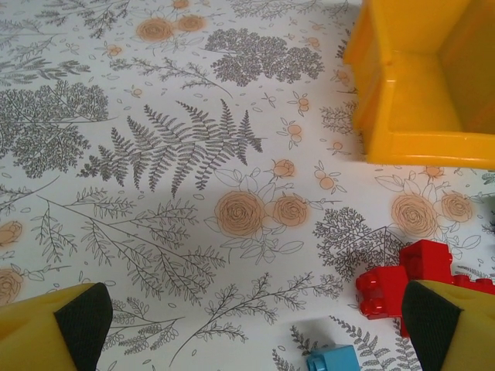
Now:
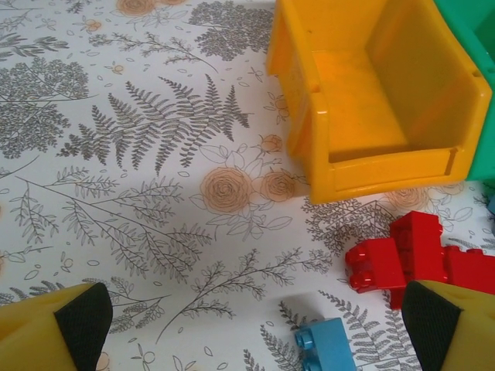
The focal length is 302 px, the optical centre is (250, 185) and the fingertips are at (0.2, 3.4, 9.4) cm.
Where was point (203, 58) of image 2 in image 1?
[219, 83]
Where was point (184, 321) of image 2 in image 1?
[197, 343]
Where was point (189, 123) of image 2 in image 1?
[204, 146]
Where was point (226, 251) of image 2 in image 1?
[239, 274]
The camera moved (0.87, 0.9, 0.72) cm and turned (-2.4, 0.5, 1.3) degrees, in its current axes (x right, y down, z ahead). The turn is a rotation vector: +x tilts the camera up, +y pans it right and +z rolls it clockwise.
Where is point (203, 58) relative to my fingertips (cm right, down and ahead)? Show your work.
In image 1: (219, 83)
Lens distortion: small, but the point shifts too little to triangulate reliably
Estimated depth ≈ 29.4 cm
Right of the camera ≈ -4.5 cm
Down from the camera ≈ -12.5 cm
From the fingertips = (right, down, depth) - fingertips = (-4.5, -12.5, 29.4) - (0.2, 3.4, 9.4) = (-4.7, -15.9, 20.0) cm
Between the fingers? no
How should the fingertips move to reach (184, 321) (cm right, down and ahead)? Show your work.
In image 1: (197, 343)
Lens distortion: small
Without the rotation = (197, 343) rotated by (2.4, -0.5, -1.3) degrees = (199, 329)
Shift in x = 199 - 184 = 15 px
Pixels from centre = 199 - 250 = -51 px
Depth = (focal length * move right - pixels from centre * move ahead) / shift = (302 * 0.87 - (-51) * 0.72) / 15 = (262.74 - (-36.72)) / 15 = 299.46 / 15 = 20.0 cm
Right of the camera = (x - centre x) * depth / focal length = (184 - 250) * 20.0 / 302 = -4.4 cm
Down from the camera = (y - centre y) * depth / focal length = (321 - 185) * 20.0 / 302 = 9.0 cm
From the fingertips = (right, down, depth) - fingertips = (-4.4, 9.0, 20.0) - (0.2, 3.4, 9.4) = (-4.6, 5.6, 10.6) cm
Between the fingers? no
